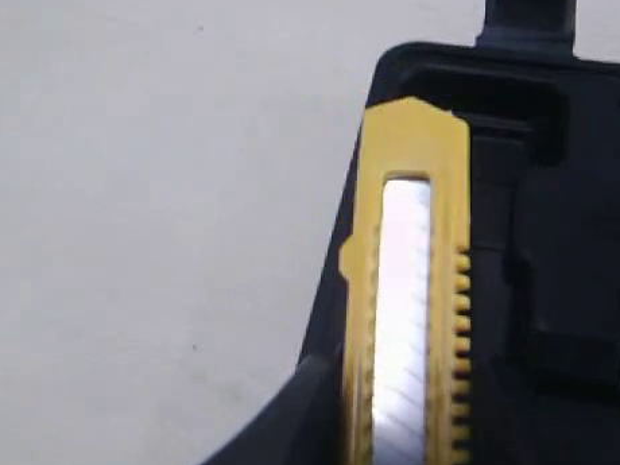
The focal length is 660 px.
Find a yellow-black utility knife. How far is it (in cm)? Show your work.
Location: (407, 348)
Edge pixels: (345, 344), (469, 344)
Size in pixels = 469 - 345 = 124 px
True size ≈ 2.1 cm
Depth = focal length · true size / size in pixels = 660 · 2.1 / 124 = 11.2 cm
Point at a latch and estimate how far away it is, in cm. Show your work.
Location: (533, 4)
Edge pixels: (485, 9), (575, 19)
Size in pixels = √((575 - 485)² + (19 - 9)²) = 91 px
True size ≈ 3.1 cm
Depth = focal length · true size / size in pixels = 660 · 3.1 / 91 = 22.5 cm
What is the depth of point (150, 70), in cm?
26.2
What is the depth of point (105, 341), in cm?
19.8
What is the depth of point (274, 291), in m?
0.208
